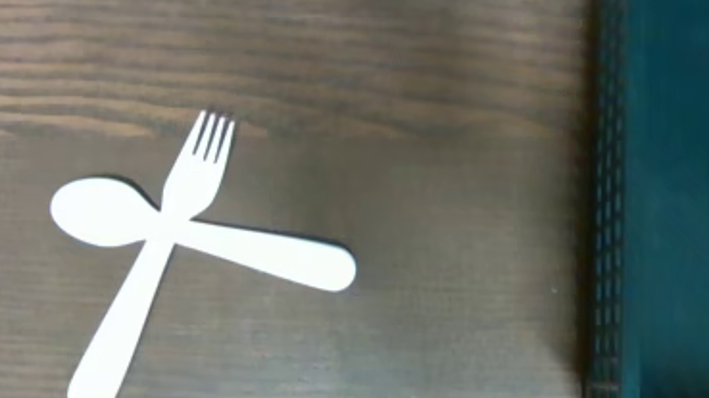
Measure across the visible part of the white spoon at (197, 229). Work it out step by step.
True size ≈ 15.9 cm
Edges: (53, 202), (355, 260)
Size in the image = sqrt((355 - 53)^2 + (260 - 202)^2) = 308 px
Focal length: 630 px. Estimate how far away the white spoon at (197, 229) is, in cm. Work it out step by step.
Depth = focal length * true size / size in the image = 630 * 15.9 / 308 = 32.5 cm
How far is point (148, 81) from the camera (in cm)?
33.6
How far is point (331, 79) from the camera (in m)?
0.339
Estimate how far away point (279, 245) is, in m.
0.320
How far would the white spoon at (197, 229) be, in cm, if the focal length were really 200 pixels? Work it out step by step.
Depth = focal length * true size / size in the image = 200 * 15.9 / 308 = 10.3 cm
